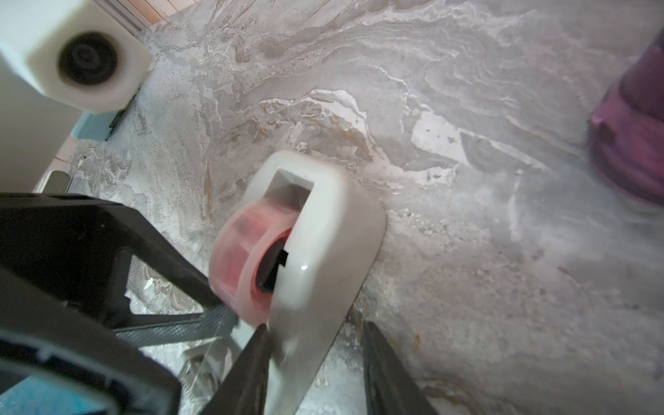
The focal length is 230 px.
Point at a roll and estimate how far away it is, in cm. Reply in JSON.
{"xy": [247, 251], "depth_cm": 8.6}
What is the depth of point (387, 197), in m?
0.130
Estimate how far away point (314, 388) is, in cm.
11.6
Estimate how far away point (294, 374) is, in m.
0.098
